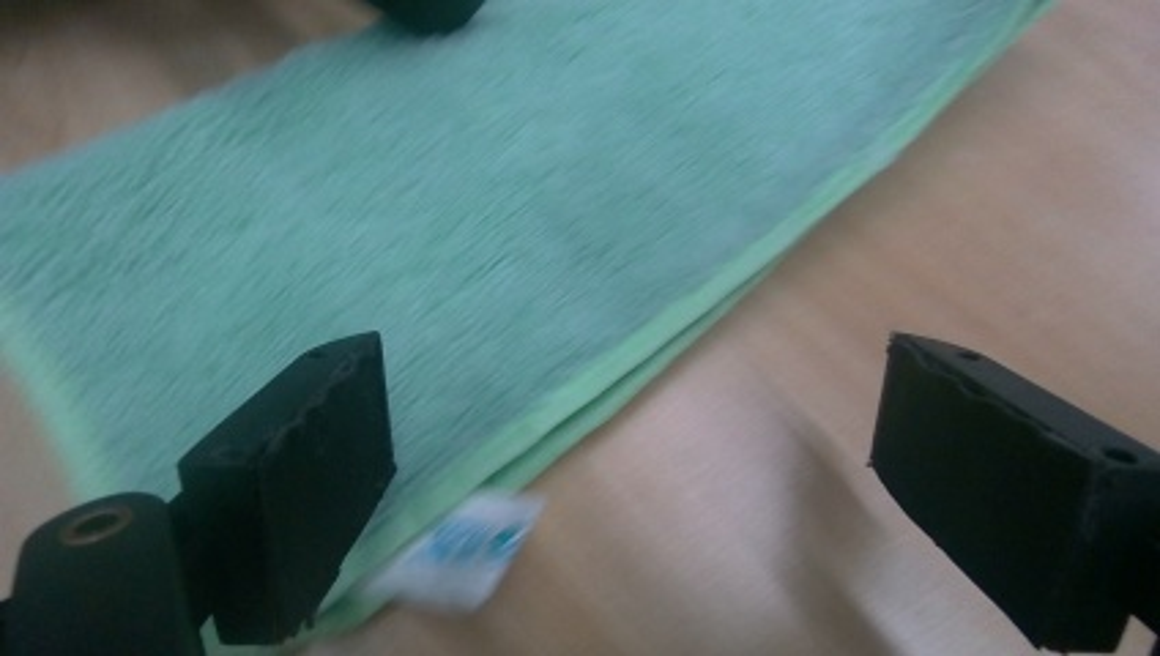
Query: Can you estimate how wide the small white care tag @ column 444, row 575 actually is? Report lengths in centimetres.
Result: 1.5 cm
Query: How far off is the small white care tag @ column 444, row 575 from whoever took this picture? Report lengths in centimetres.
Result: 10.6 cm
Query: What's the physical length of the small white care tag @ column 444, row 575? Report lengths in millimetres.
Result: 29 mm
